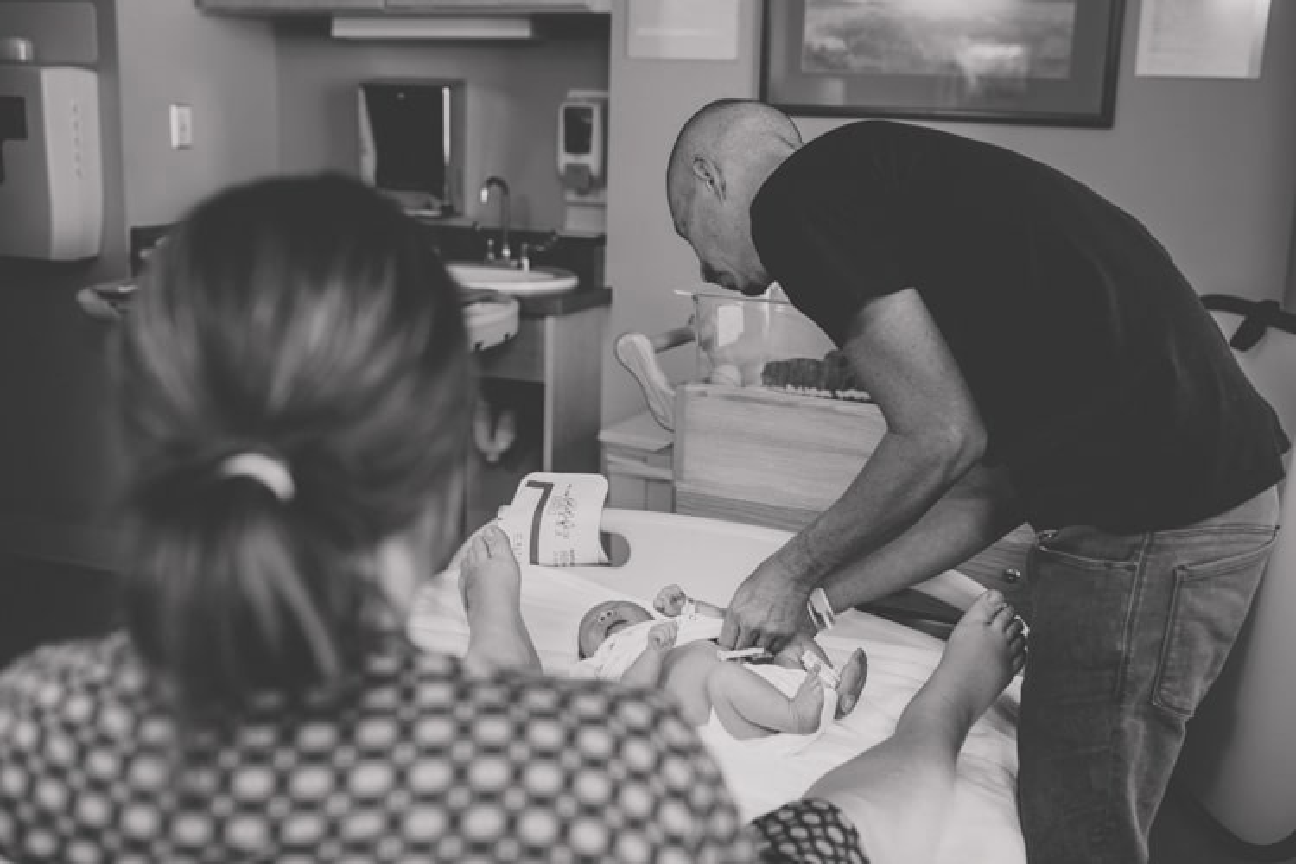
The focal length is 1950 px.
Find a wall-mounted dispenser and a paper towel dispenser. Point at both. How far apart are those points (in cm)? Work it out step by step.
Wall-mounted dispenser: pixel (584, 159), depth ≈ 399.8 cm
Paper towel dispenser: pixel (413, 142), depth ≈ 417.4 cm
Difference across the image ≈ 37.6 cm
Depth difference = 417.4 − 399.8 = 17.6 cm
Distance = √(difference across the image² + depth difference²) = √(37.6² + 17.6²) = 41.5 cm
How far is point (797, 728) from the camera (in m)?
2.549
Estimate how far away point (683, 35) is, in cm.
371.7
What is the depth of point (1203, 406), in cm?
239.2
